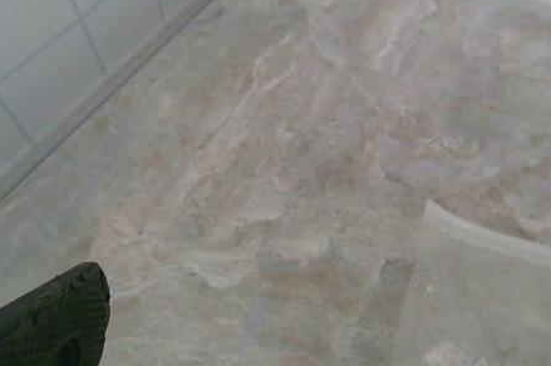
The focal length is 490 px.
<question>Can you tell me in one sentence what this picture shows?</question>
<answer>A stone-patterned surface beside a white tiled wall, with a dark gripper finger at the lower left and a translucent, pale object at the lower right.</answer>
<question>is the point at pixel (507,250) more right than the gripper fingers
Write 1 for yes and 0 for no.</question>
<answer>1</answer>
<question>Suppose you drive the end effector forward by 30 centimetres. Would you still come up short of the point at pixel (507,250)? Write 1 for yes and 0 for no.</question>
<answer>0</answer>
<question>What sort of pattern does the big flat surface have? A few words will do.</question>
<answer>Mottled, marble-like veining</answer>
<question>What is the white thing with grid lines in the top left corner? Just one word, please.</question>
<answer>Tiles</answer>
